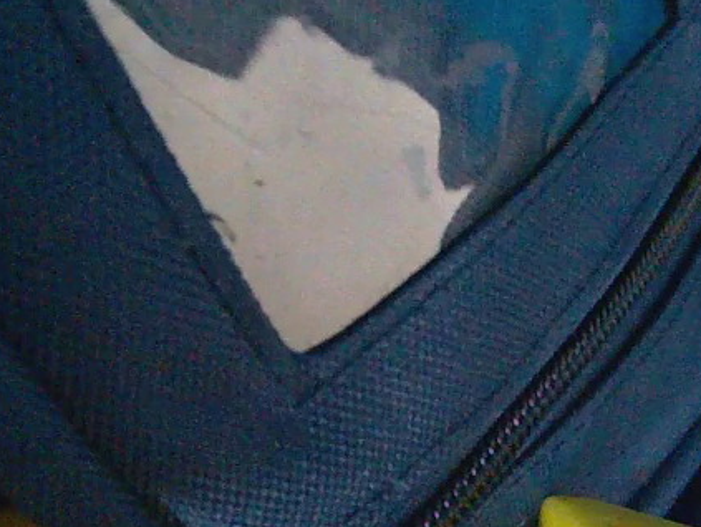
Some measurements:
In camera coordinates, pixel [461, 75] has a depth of 102 millimetres.
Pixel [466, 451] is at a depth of 102 millimetres.
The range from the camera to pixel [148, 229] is 70 millimetres.
